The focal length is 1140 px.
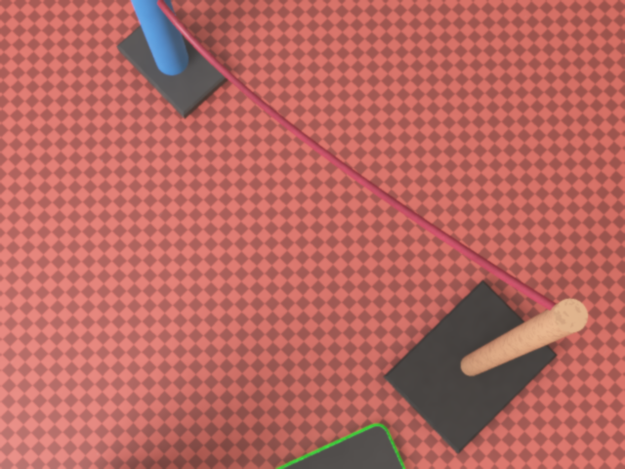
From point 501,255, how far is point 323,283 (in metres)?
0.152

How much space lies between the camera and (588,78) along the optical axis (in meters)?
0.996

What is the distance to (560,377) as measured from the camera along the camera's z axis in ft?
3.112

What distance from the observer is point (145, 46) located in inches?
38.76

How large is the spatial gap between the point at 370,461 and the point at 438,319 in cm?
13.0

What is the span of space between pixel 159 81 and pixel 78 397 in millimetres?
275

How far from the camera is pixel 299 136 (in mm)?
780

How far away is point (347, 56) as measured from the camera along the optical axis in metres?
0.999

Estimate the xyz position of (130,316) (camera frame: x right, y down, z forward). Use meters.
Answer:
(-0.153, 0.068, 0.957)

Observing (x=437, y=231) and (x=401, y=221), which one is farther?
(x=401, y=221)

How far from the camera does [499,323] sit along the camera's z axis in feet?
3.089

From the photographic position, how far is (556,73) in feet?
3.269

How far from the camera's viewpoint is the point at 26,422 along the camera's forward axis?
3.088 feet

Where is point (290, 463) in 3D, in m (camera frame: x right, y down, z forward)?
(-0.018, 0.186, 0.928)

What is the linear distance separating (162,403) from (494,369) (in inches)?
10.81

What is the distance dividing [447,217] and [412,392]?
153 mm

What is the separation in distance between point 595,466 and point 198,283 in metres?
0.360

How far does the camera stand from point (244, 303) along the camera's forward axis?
95.9cm

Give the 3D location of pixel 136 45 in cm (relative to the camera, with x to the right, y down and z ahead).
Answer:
(-15.2, -16.3, 98.5)

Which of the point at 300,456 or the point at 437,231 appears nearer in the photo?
the point at 437,231
